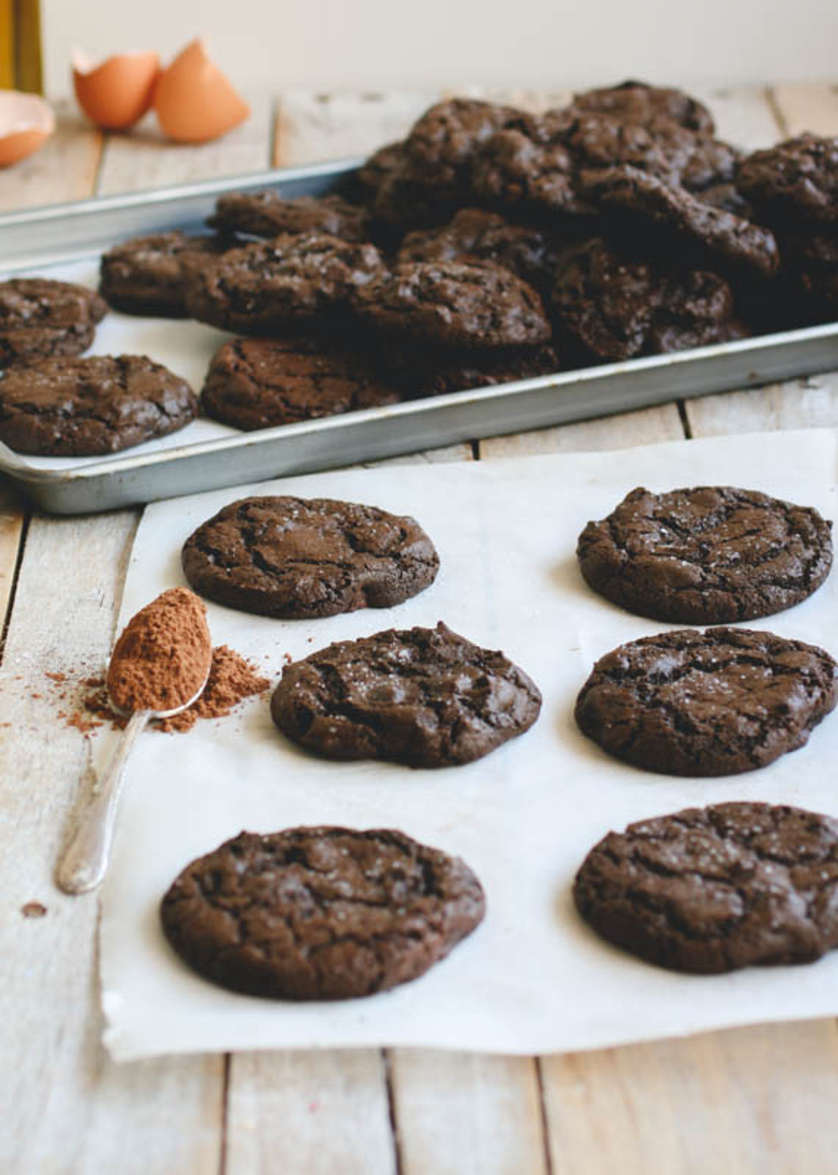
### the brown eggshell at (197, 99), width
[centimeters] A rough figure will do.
It measures about 4 cm.

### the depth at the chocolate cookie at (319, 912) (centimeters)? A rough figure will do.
Roughly 51 cm.

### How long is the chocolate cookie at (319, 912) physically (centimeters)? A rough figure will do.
Maybe 8 cm.

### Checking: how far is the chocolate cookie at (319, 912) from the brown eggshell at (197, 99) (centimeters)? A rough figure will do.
Somewhere around 55 cm.

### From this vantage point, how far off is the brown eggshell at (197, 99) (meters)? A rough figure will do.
It's about 0.97 m away.

